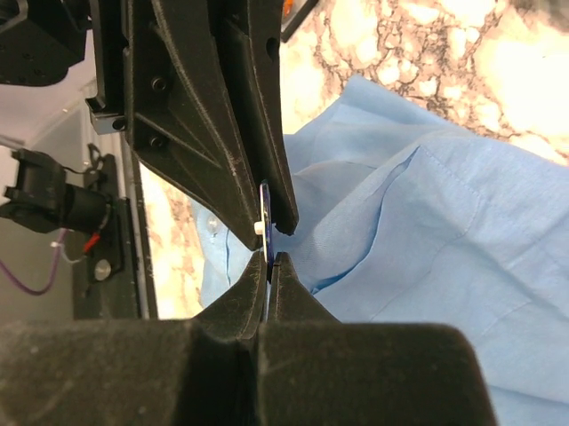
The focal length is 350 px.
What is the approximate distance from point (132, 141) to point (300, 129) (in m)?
0.240

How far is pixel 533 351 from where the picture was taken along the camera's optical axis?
23.7cm

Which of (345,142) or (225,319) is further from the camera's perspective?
(345,142)

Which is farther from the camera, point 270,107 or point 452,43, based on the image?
point 452,43

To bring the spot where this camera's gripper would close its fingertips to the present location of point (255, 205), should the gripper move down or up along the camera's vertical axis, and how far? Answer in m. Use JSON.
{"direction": "up", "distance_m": 0.024}

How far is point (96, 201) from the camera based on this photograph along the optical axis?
0.495m

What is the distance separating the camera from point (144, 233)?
482mm

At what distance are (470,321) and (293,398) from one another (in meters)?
0.265

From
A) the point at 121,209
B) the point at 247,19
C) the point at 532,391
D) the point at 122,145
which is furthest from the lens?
the point at 122,145

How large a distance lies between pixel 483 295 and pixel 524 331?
0.115 feet

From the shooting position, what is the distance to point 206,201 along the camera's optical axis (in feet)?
0.532

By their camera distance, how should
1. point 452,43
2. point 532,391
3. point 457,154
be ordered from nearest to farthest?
point 457,154
point 532,391
point 452,43

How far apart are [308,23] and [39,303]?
0.583 m

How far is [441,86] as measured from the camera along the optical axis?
33.2 centimetres

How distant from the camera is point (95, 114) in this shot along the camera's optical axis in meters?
0.159

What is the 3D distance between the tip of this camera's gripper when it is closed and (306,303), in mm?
60

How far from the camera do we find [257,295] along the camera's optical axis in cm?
9.7

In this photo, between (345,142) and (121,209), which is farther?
(121,209)

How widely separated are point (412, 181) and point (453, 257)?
70 millimetres

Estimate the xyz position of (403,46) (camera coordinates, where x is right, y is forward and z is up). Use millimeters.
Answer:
(121, 361, 176)

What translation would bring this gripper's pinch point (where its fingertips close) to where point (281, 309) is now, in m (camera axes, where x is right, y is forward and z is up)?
(0.005, -0.063, -0.004)

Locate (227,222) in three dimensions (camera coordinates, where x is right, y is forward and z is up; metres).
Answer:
(-0.027, 0.158, -0.003)

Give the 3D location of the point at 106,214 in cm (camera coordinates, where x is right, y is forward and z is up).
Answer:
(-26.4, 50.7, 0.1)

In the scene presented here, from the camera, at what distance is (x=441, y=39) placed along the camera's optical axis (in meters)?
0.343

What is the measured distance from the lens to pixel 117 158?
55.3cm

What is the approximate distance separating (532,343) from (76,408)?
289 mm

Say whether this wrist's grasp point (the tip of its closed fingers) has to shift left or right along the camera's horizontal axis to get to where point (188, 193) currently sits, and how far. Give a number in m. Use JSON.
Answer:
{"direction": "left", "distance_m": 0.041}
